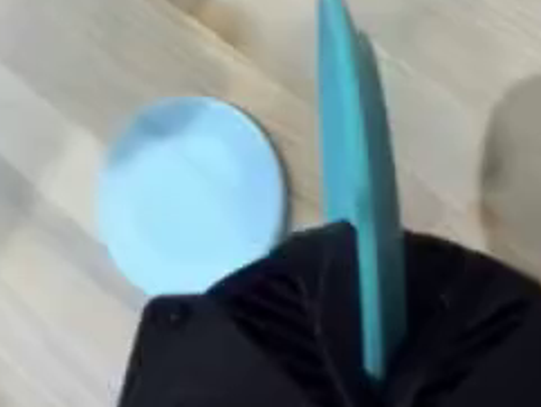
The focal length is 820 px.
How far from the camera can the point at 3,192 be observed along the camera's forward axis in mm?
518

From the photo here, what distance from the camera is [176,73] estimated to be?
18.38 inches

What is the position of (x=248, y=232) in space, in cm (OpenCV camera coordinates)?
(-1.1, 1.5, 44.3)

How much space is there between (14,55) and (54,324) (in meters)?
0.163

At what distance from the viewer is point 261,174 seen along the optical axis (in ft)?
1.441

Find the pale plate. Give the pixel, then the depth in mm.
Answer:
(191, 192), 458 mm

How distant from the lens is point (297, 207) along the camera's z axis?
1.435 feet

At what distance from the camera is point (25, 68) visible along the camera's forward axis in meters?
0.509

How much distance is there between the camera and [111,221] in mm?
480

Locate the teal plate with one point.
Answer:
(355,163)

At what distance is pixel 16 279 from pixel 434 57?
0.929 feet

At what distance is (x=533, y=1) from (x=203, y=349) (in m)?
0.302

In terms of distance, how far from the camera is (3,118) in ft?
1.695

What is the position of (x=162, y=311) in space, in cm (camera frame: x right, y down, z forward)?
(-1.9, 1.9, 15.2)

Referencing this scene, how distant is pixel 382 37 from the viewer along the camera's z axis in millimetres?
416

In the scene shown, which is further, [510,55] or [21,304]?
[21,304]

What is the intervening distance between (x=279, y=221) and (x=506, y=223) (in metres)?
0.118

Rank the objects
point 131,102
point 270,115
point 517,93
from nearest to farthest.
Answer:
1. point 517,93
2. point 270,115
3. point 131,102

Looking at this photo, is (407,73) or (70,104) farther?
(70,104)
